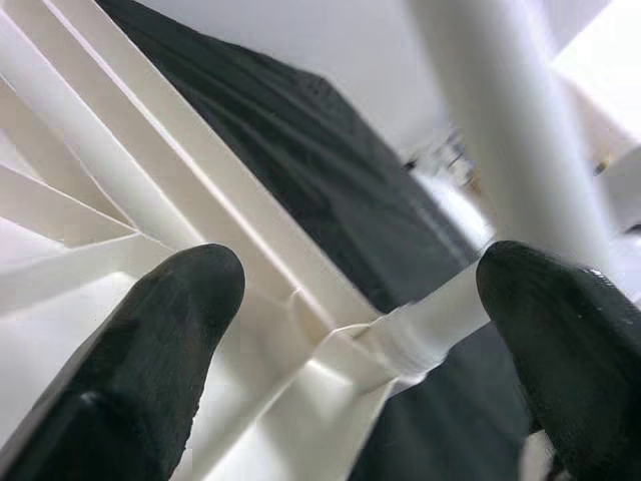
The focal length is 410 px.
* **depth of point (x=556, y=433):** 7.1 centimeters
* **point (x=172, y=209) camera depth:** 24.0 centimeters
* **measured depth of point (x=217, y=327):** 9.0 centimeters
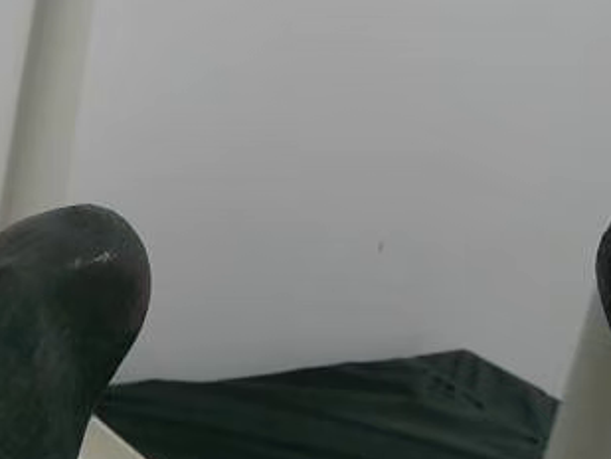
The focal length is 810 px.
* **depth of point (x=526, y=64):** 81.4 centimeters
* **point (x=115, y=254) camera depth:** 8.9 centimeters
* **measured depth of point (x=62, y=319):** 7.5 centimeters
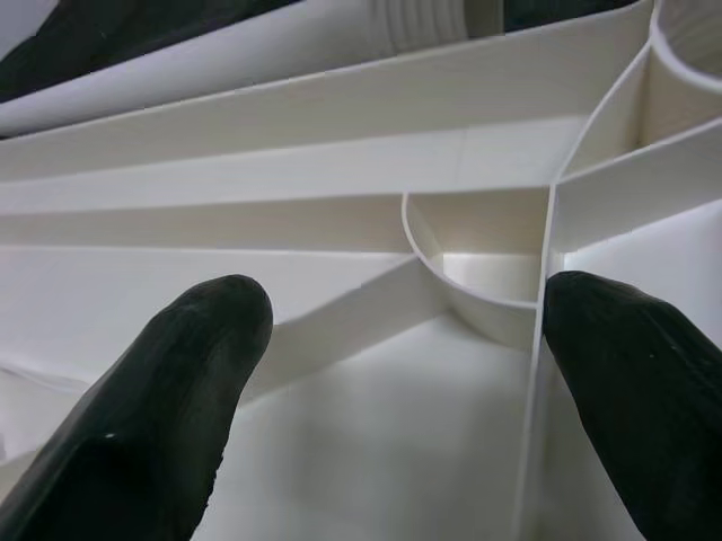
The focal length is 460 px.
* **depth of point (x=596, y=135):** 12.8 centimeters
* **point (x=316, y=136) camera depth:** 19.6 centimeters
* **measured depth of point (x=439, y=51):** 16.0 centimeters
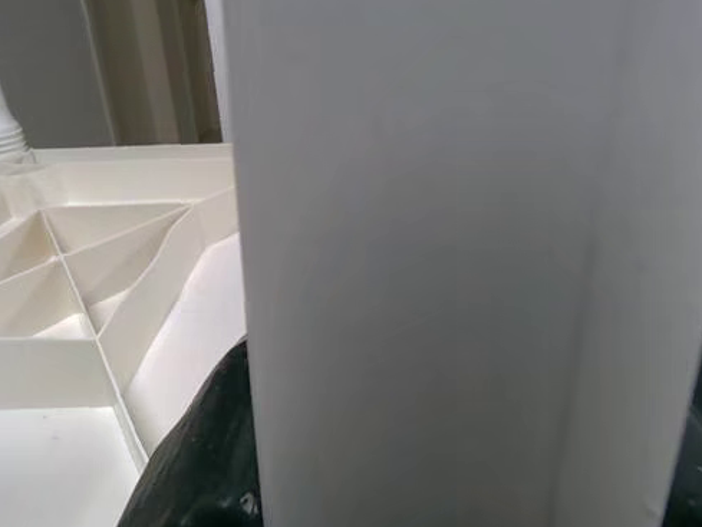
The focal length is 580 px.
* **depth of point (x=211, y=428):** 6.3 centimeters
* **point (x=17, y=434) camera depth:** 22.5 centimeters
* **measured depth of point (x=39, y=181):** 46.6 centimeters
